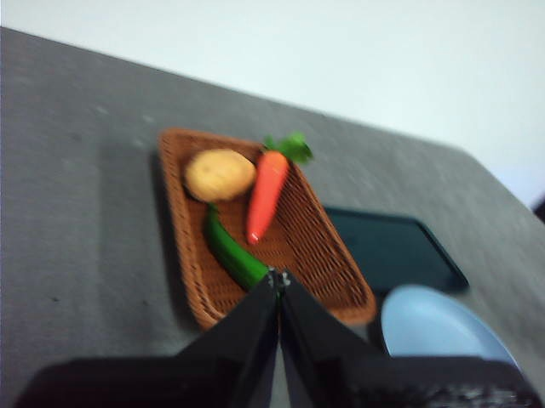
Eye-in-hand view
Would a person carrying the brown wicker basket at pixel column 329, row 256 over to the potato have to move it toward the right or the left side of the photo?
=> Left
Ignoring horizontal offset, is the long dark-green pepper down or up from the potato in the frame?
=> Down
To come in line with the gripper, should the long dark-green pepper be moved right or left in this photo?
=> Right
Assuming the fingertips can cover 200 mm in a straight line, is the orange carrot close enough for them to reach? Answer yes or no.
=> No
